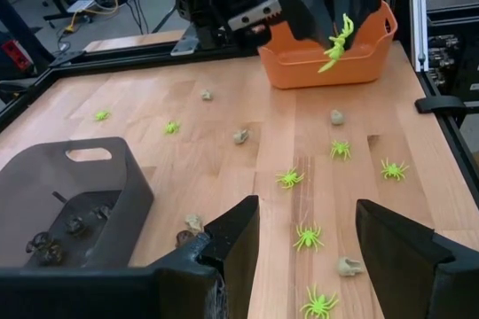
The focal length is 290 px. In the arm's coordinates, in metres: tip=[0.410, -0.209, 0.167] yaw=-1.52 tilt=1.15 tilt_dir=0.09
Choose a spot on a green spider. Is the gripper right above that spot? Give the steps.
Green spider: pixel (319, 306)
Going straight down, the gripper lands: below the image
Gap right in the image ≈ 0.008 m
Gap up in the image ≈ 0.022 m
Image right, in the arm's axes = (cos(yaw), sin(yaw)) = (cos(-1.52), sin(-1.52)) = (0.051, -0.999)
Image up, in the arm's axes = (-sin(yaw), cos(yaw)) = (0.999, 0.051)
Move = gap right × image right + gap up × image up = 0.008 × (0.051, -0.999) + 0.022 × (0.999, 0.051) = (0.022, -0.007) m
Goal = tip + move = (0.410, -0.209) + (0.022, -0.007) = (0.432, -0.216) m
Length of the move = √(0.022² + (-0.007)²) = 0.023 m
Lined up (within 0.02 m)? 0.023 ≥ 0.02, so no
